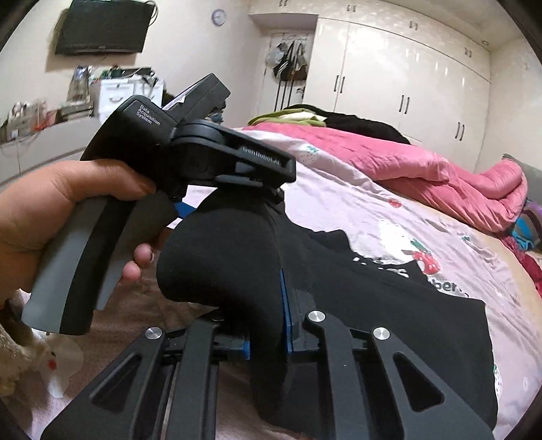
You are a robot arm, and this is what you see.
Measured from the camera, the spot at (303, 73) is 248 cm away.
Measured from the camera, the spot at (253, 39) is 230 cm away.
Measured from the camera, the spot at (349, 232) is 35 cm away.
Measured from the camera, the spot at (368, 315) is 18 cm away.
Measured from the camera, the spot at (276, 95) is 288 cm away.
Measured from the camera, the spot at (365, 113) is 206 cm away.
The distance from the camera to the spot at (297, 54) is 240 cm.
